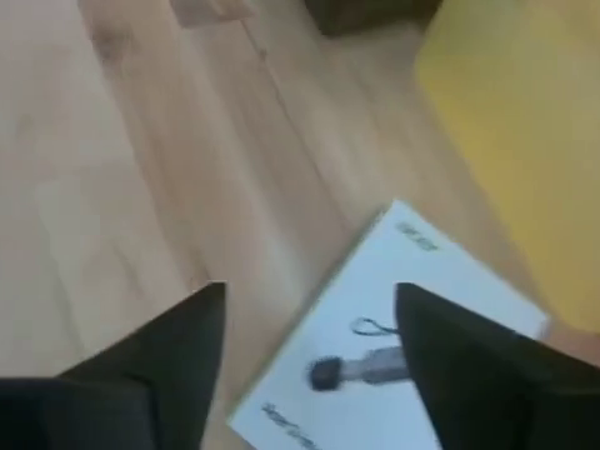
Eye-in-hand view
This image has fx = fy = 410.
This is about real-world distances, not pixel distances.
> Straight-line distance, pixel (296, 193) to pixel (50, 178)? Roughly is fine.
107 mm
> Depth reading at pixel (131, 90)? Roughly is fine.
186 mm
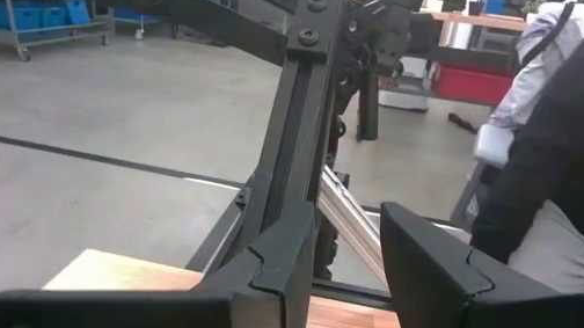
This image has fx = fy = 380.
> Straight-line distance, pixel (53, 131) to pixel (429, 130)? Roughly is fine.
2930 mm
> Depth reading at pixel (394, 180)? Roughly is fine.
2405 mm
